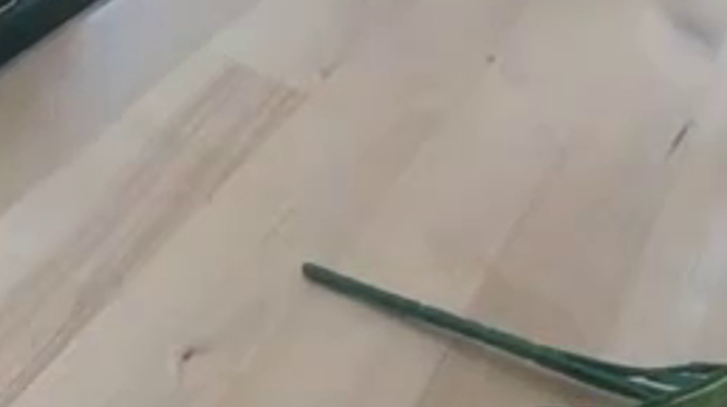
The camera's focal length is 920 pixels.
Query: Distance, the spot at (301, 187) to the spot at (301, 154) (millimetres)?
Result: 18 mm
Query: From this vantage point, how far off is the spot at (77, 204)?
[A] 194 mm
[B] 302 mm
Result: B
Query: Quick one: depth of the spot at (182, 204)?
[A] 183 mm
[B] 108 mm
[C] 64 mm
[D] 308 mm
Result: D
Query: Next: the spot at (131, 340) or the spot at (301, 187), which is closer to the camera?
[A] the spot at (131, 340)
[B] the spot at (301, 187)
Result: A
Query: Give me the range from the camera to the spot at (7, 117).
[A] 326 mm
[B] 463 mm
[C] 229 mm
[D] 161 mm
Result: A
